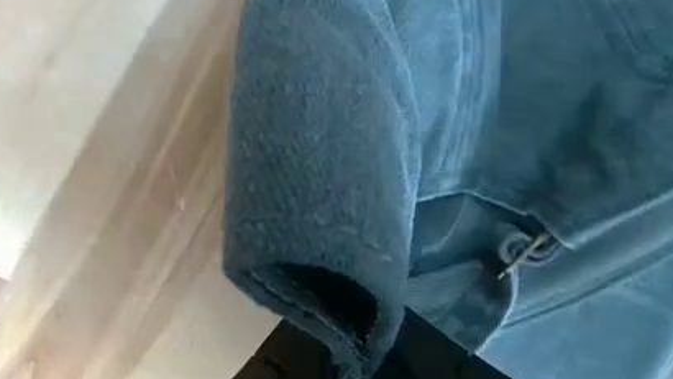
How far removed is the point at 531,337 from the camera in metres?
0.194

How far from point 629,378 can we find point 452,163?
0.368ft

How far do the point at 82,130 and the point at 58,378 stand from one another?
83mm

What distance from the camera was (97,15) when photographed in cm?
15.1

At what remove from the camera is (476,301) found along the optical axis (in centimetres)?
18.1

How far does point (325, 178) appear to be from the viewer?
7.9 centimetres

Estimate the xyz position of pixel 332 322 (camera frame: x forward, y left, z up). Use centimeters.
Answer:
(7.9, 0.1, -2.0)

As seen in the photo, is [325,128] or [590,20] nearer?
[325,128]

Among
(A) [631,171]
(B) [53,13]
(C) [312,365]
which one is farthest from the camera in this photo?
(A) [631,171]

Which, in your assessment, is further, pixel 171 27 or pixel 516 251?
pixel 516 251

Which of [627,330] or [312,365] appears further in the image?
[627,330]

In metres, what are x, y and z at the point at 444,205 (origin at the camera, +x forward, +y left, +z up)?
(0.183, -0.036, -0.006)

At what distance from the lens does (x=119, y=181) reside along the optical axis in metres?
0.162

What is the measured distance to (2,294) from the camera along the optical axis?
157 millimetres

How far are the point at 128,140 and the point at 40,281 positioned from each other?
5.3 centimetres

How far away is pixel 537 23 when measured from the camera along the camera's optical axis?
0.185 meters

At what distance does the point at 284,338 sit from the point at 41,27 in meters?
0.123

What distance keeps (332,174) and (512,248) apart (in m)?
0.120

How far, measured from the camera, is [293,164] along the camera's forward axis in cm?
7.8

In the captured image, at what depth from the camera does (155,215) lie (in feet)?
0.548

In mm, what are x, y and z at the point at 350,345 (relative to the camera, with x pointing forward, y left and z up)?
(80, -2, -24)

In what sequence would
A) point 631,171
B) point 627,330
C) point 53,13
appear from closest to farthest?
point 53,13 < point 631,171 < point 627,330
